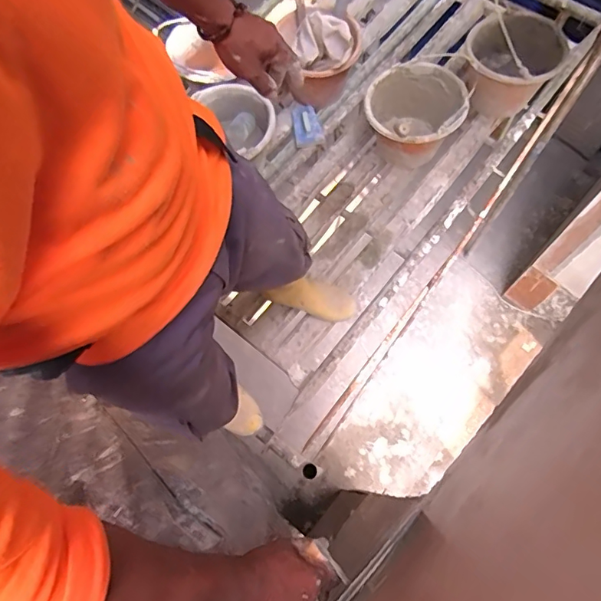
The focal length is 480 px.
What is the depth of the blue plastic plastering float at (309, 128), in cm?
159.7
